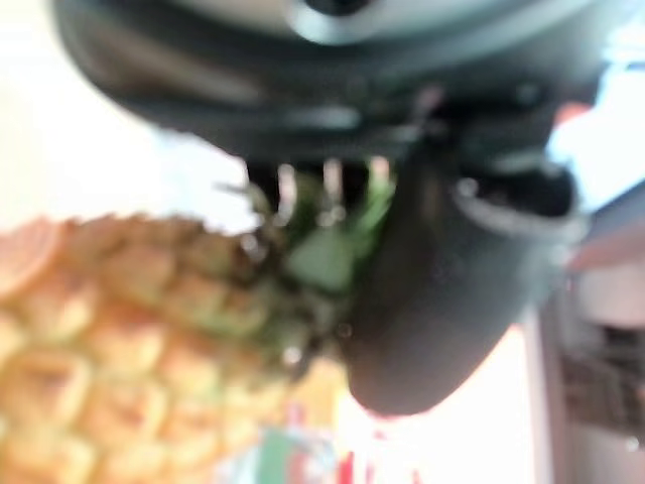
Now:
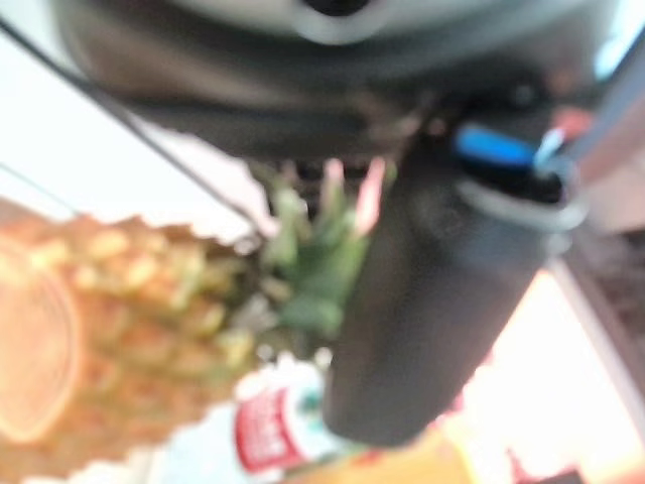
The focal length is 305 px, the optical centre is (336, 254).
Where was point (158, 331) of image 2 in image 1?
moved
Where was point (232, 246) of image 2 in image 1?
moved
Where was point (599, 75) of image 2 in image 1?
on the gripper
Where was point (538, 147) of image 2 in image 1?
on the gripper
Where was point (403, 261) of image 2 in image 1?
on the gripper
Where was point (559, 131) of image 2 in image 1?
on the gripper
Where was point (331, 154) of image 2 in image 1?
on the gripper
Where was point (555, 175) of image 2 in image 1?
on the gripper
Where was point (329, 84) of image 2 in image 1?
on the gripper
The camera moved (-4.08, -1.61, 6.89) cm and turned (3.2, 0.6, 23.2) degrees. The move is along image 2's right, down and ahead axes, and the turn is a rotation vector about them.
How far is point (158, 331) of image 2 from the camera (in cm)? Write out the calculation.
In image 1: it moved, so can't triangulate
Depth by eye ≈ 7.0 cm
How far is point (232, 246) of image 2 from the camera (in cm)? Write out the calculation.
In image 1: it moved, so can't triangulate
Depth by eye ≈ 8.6 cm
